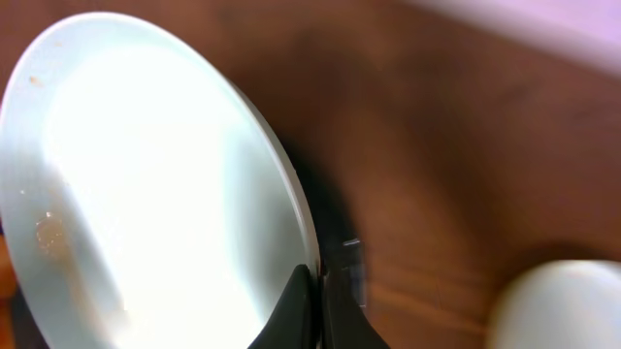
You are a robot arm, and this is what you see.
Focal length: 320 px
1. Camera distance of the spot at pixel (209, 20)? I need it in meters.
0.337m.
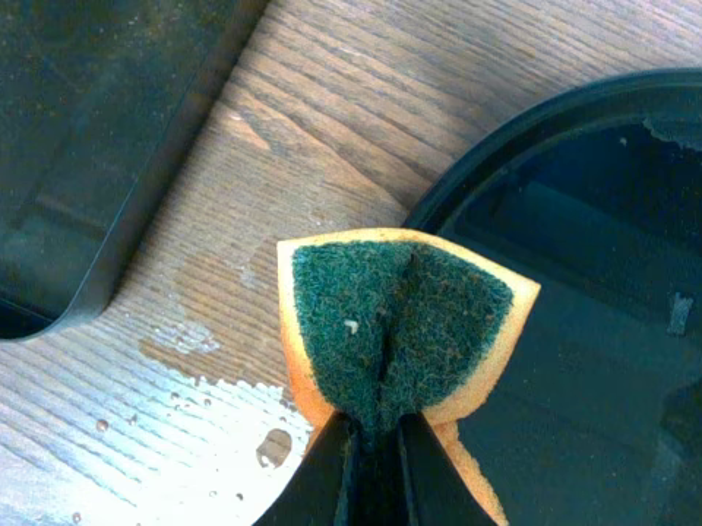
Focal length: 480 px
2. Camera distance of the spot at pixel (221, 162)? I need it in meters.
0.241m.
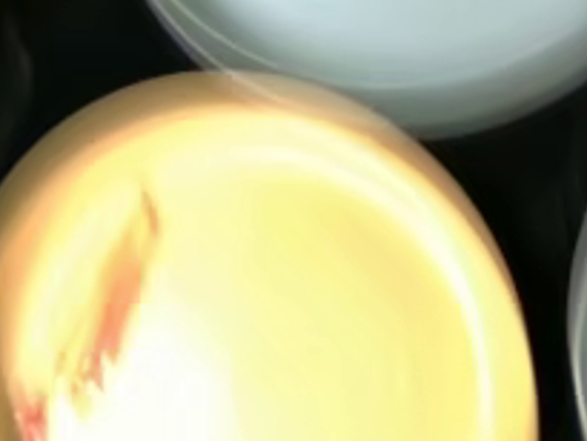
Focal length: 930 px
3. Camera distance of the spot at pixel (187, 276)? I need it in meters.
0.310m.
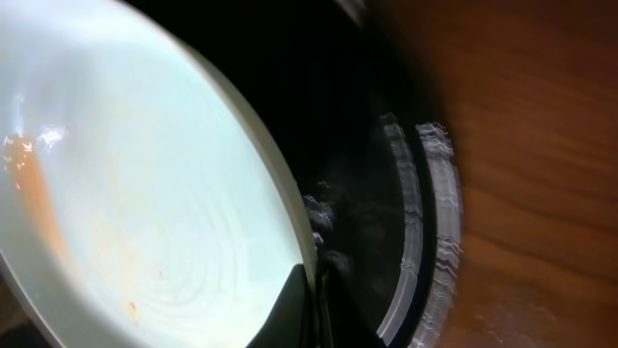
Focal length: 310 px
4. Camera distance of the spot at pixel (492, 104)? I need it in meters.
0.148m.
